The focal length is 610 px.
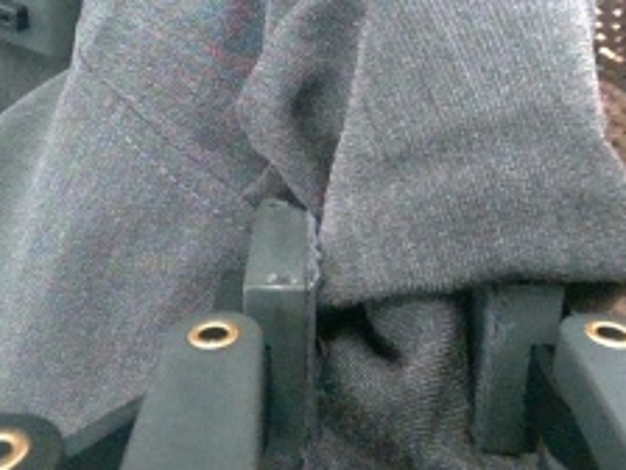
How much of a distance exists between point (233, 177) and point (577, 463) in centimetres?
7.5

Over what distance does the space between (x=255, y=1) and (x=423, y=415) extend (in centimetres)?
7.7

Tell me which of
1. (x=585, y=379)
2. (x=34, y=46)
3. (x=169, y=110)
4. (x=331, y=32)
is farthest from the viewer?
(x=34, y=46)

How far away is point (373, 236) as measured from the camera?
82 mm

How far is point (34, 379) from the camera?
11.7 centimetres

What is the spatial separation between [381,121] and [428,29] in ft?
0.047

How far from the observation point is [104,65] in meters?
0.131

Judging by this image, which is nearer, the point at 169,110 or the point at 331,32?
the point at 331,32

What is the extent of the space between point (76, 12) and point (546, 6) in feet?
0.520

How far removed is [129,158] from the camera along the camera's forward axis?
0.124 meters

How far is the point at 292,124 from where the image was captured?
98 millimetres

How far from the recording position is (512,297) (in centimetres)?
7.7

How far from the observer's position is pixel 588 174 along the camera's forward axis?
0.075 meters

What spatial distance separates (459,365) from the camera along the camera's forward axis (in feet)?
0.272

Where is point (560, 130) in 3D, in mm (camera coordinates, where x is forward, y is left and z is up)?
(76, -32, 13)

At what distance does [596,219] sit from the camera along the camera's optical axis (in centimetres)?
7.5

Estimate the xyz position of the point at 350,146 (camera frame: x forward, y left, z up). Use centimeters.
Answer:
(8.5, -0.5, 1.2)

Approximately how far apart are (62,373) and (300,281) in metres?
0.061

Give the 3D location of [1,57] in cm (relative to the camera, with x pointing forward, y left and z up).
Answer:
(21.4, 11.1, 6.3)

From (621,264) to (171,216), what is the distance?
7.7 centimetres

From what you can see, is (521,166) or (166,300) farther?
(166,300)

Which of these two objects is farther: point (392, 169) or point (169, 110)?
point (169, 110)

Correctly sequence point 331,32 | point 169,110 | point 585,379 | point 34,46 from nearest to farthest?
point 585,379 < point 331,32 < point 169,110 < point 34,46
